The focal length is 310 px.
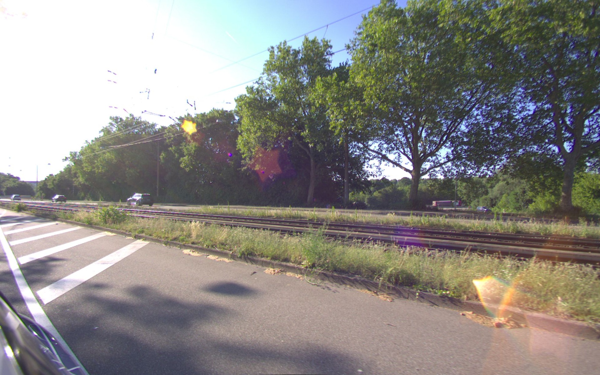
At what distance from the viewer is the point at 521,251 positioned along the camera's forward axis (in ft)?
24.1

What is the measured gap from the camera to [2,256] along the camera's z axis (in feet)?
25.2

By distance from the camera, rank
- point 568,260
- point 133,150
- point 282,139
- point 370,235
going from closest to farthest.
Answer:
point 568,260, point 370,235, point 282,139, point 133,150

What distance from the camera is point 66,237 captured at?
427 inches

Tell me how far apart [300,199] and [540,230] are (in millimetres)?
27250

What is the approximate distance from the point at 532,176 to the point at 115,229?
3380 centimetres

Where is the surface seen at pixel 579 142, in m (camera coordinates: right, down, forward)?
(22.76, -3.43, 25.01)

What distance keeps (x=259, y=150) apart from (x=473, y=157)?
20.1 meters

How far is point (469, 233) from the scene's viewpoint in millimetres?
10839

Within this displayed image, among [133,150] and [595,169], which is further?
[133,150]

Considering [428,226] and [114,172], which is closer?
[428,226]

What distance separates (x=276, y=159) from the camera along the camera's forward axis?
3677cm

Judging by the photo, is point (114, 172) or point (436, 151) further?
point (114, 172)

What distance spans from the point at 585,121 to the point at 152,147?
217 feet

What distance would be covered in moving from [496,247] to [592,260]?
5.90 feet

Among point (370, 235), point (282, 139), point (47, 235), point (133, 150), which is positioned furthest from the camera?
point (133, 150)

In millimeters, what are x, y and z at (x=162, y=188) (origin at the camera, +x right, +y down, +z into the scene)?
(-25561, 484, 60053)

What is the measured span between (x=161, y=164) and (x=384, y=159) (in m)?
37.7

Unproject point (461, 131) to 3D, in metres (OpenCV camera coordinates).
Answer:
(14.04, -4.51, 26.30)

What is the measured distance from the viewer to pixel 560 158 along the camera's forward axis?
87.1 feet

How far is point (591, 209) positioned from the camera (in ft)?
72.1

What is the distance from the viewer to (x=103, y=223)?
13.1 metres

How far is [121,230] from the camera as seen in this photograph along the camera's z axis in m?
11.1
